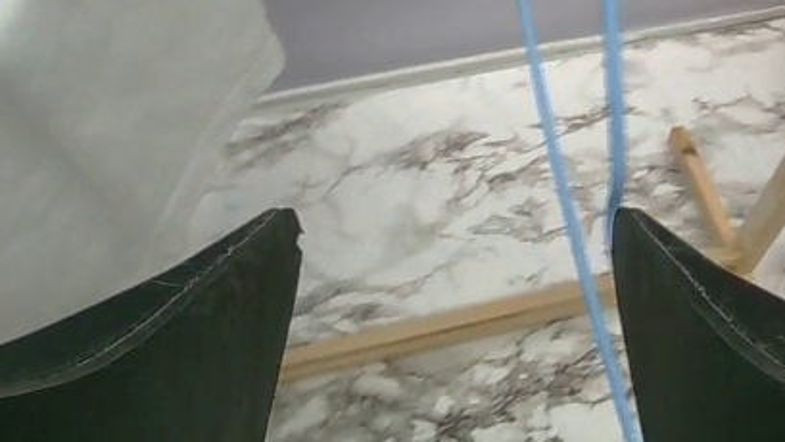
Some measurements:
Prompt: Forward gap along the gripper's axis between gripper tips and the white cloth at pixel (73, 139)? Answer in meters. No need to be exact.
Response: roughly 0.11 m

Prompt: Looking at the image, is the white cloth at pixel (73, 139) situated on the gripper's left or right?
Response: left

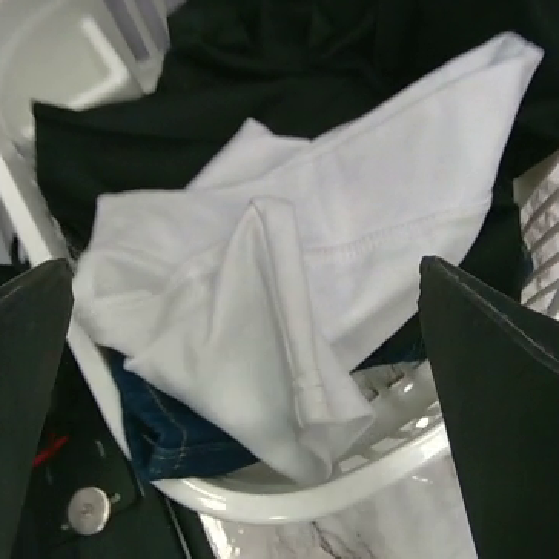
Prompt: Forward gap along the gripper's axis between gripper tips and the white laundry basket at pixel (33, 22)? Answer in meters. No need to be exact.
Response: roughly 0.30 m

Prompt: Looking at the image, is the white laundry basket at pixel (33, 22) situated on the gripper's left or right?
Response: left

